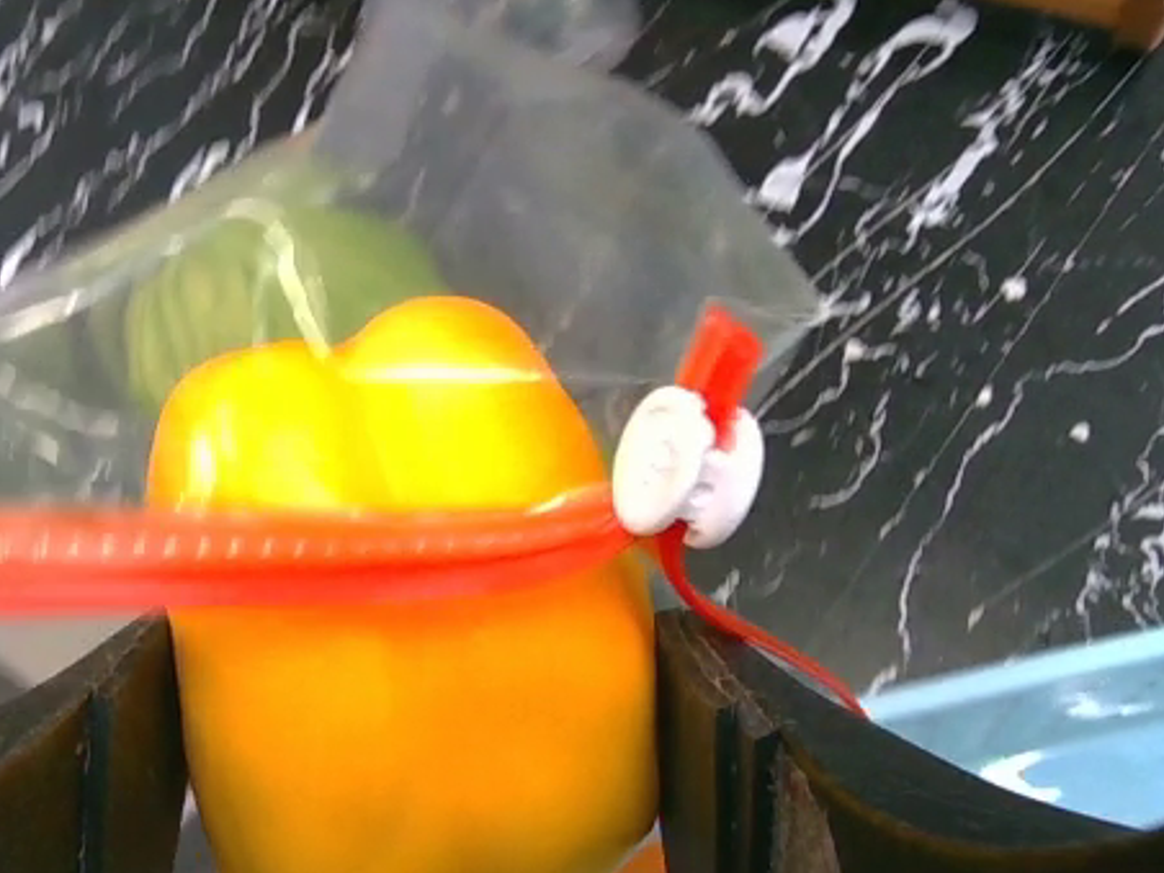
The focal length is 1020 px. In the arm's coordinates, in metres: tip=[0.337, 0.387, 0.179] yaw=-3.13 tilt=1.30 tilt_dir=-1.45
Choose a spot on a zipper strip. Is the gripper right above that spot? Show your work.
Zipper strip: at (130, 557)
Where the gripper would land: (436, 625)
Offset right in the image ≈ -0.012 m
Offset up in the image ≈ -0.007 m (measured parallel to the ground, though from here the point appears above the landing spot)
Image right, in the arm's axes = (cos(yaw), sin(yaw)) = (cos(-3.13), sin(-3.13)) = (-1.000, -0.012)
Image up, in the arm's axes = (-sin(yaw), cos(yaw)) = (0.012, -1.000)
Move = offset right * image right + offset up * image up = -0.012 * (-1.000, -0.012) + (-0.007) * (0.012, -1.000) = (0.012, 0.007) m
New position = tip + move = (0.337, 0.387) + (0.012, 0.007) = (0.349, 0.394) m
Distance to move = sqrt(0.012^2 + 0.007^2) = 0.014 m
Lined up (within 0.02 m)? 0.014 < 0.02, so yes
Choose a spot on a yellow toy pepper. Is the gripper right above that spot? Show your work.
Yellow toy pepper: at (413, 735)
Where the gripper would land: (436, 625)
Offset right in the image ≈ 0.009 m (measured parallel to the ground, though from here the point appears left of the landing spot)
Offset up in the image ≈ -0.021 m
Image right, in the arm's axes = (cos(yaw), sin(yaw)) = (cos(-3.13), sin(-3.13)) = (-1.000, -0.012)
Image up, in the arm's axes = (-sin(yaw), cos(yaw)) = (0.012, -1.000)
Move = offset right * image right + offset up * image up = 0.009 * (-1.000, -0.012) + (-0.021) * (0.012, -1.000) = (-0.009, 0.021) m
New position = tip + move = (0.337, 0.387) + (-0.009, 0.021) = (0.328, 0.408) m
Distance to move = sqrt((-0.009)^2 + 0.021^2) = 0.023 m
Lined up (within 0.02 m)? 0.023 >= 0.02, so no
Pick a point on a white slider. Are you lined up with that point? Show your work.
White slider: at (688, 467)
Where the gripper would land: (436, 625)
Offset right in the image ≈ 0.042 m
Offset up in the image ≈ 0.007 m
Image right, in the arm's axes = (cos(yaw), sin(yaw)) = (cos(-3.13), sin(-3.13)) = (-1.000, -0.012)
Image up, in the arm's axes = (-sin(yaw), cos(yaw)) = (0.012, -1.000)
Move = offset right * image right + offset up * image up = 0.042 * (-1.000, -0.012) + 0.007 * (0.012, -1.000) = (-0.042, -0.008) m
New position = tip + move = (0.337, 0.387) + (-0.042, -0.008) = (0.295, 0.379) m
Distance to move = sqrt((-0.042)^2 + (-0.008)^2) = 0.043 m
Lined up (within 0.02 m)? 0.043 >= 0.02, so no
